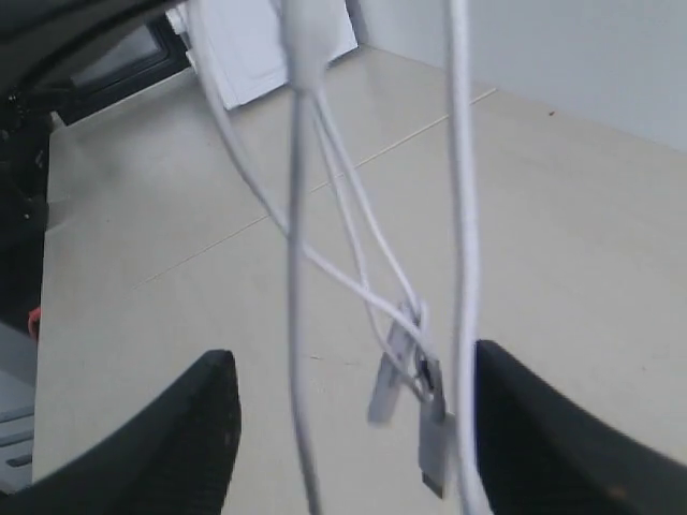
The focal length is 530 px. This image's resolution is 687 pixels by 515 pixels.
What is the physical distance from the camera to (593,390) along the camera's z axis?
15.15 inches

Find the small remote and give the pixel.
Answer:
[429,424]

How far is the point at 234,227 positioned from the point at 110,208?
0.296 metres

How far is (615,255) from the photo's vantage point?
18.59 inches

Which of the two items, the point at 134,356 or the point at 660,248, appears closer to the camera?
the point at 660,248

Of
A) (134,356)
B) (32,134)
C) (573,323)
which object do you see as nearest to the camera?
(573,323)

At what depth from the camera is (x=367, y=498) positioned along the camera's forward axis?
1.227 feet

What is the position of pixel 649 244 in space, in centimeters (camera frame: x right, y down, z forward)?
(27.1, 0.6, 47.1)

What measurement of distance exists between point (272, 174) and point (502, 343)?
0.468 metres

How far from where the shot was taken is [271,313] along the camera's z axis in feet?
1.816

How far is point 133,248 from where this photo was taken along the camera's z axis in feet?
2.479

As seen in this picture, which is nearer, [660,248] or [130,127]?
[660,248]

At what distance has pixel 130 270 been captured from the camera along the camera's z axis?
28.02 inches

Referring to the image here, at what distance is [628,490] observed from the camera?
63 mm

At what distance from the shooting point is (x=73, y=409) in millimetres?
540

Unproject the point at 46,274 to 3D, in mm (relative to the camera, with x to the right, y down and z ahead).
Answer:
(-430, 54, 778)

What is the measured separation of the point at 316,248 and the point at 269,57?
22.02 inches

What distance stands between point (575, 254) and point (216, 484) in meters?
0.454
